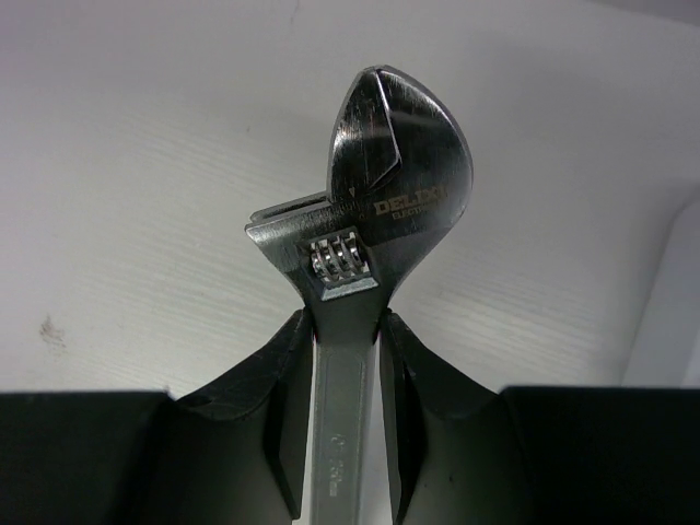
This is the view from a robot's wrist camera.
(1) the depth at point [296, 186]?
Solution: around 23.1 cm
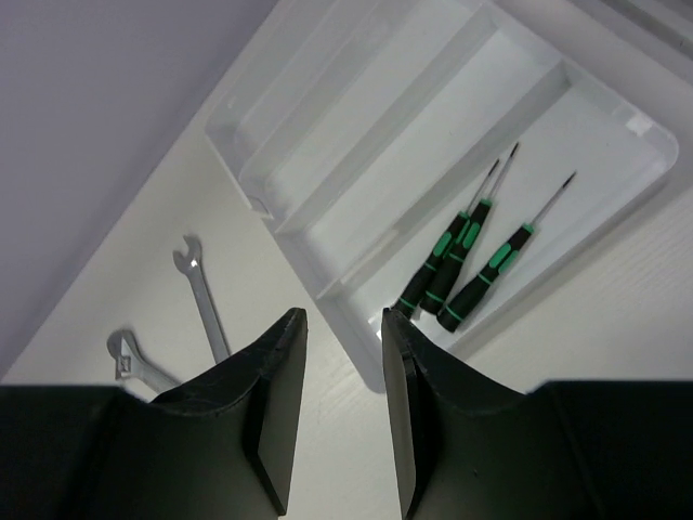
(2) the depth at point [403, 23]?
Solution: around 39.3 cm
